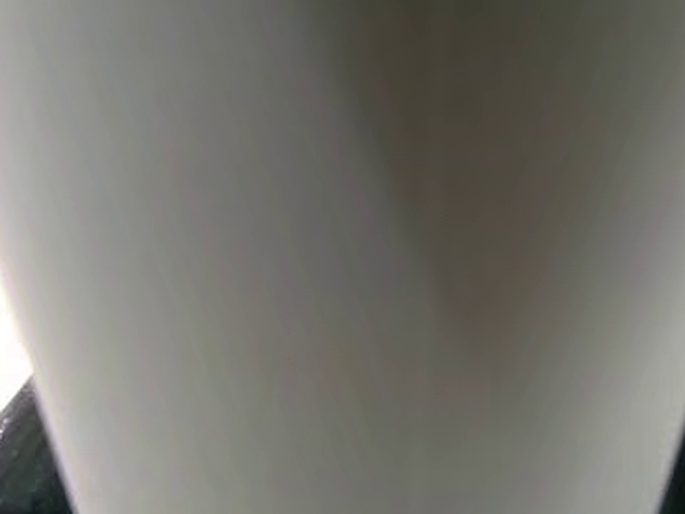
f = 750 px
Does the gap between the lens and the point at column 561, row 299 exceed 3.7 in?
No.
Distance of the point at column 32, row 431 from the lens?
6.5 cm.
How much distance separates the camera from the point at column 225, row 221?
4.8 cm.
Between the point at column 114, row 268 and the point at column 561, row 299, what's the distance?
3.0 cm.
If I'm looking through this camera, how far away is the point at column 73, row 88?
4.4 cm.
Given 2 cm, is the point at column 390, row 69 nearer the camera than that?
No.
